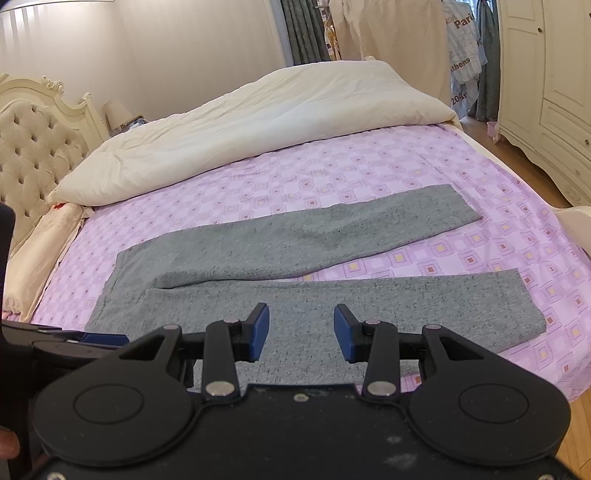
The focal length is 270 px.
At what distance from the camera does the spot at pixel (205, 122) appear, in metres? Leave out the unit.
1.140
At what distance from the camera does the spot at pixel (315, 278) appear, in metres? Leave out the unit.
0.465
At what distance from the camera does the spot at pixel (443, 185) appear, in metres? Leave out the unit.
0.564
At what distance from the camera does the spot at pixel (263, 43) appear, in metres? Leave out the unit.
1.864
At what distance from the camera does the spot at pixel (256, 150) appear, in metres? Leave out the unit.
0.888
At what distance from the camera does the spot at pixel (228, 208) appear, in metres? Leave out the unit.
0.687
